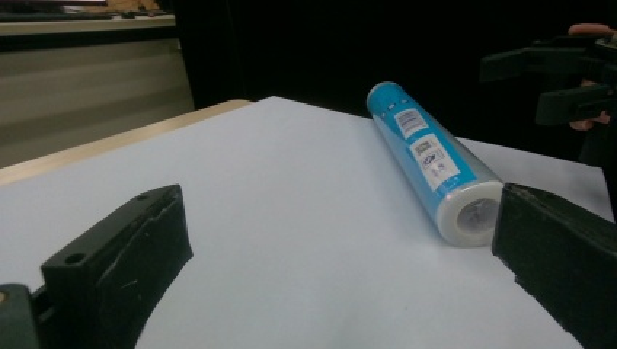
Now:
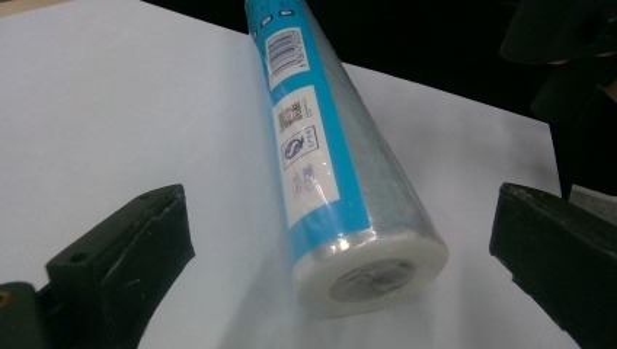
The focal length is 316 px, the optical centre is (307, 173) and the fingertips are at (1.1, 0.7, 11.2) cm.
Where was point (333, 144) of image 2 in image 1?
[452, 154]
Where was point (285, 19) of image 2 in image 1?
[405, 104]
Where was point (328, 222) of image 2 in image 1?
[455, 182]
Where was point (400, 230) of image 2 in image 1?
[492, 180]
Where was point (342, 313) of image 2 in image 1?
[465, 243]
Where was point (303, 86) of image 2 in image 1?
[427, 134]
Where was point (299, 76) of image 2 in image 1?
[423, 130]
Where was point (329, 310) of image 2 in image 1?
[457, 238]
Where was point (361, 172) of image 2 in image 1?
[468, 163]
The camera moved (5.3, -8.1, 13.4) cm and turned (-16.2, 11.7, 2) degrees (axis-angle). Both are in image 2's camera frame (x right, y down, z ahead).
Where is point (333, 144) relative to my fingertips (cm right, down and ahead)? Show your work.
In image 1: (452, 154)
Lens distortion: small
Without the rotation = (452, 154) rotated by (16.2, -11.7, -2) degrees = (383, 61)
Disparity in y = 61 - 144 = -83 px
Pixels from centre = 61 - 173 = -112 px
Depth = (focal length × move down - pixels from centre × move ahead) / disparity = (316 × (-8.1) - (-112) × 13.4) / (-83) = (-2559.6 - (-1500.8)) / (-83) = -1058.8 / (-83) = 12.8 cm
Right of the camera = (x - centre x) × depth / focal length = (333 - 307) × 12.8 / 316 = 1.1 cm
Down from the camera = (y - centre y) × depth / focal length = (144 - 173) × 12.8 / 316 = -1.2 cm
From the fingertips = (right, down, depth) - fingertips = (1.1, -1.2, 12.8) - (1.1, 0.7, 11.2) = (0.0, -1.9, 1.6) cm
Between the fingers? no
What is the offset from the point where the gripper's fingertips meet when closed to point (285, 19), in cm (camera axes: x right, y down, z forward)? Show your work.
In image 1: (405, 104)
Lens distortion: small
Without the rotation = (405, 104) rotated by (16.2, -11.7, -2) degrees = (340, 4)
Disparity in x = 340 - 285 = 55 px
Pixels from centre = 340 - 307 = 33 px
Depth = (focal length × move right - pixels from centre × move ahead) / disparity = (316 × 5.3 - 33 × 13.4) / 55 = (1674.8 - 442.2) / 55 = 1232.6 / 55 = 22.4 cm
Right of the camera = (x - centre x) × depth / focal length = (285 - 307) × 22.4 / 316 = -1.6 cm
Down from the camera = (y - centre y) × depth / focal length = (19 - 173) × 22.4 / 316 = -10.9 cm
From the fingertips = (right, down, depth) - fingertips = (-1.6, -10.9, 22.4) - (1.1, 0.7, 11.2) = (-2.7, -11.6, 11.2) cm
Between the fingers? no
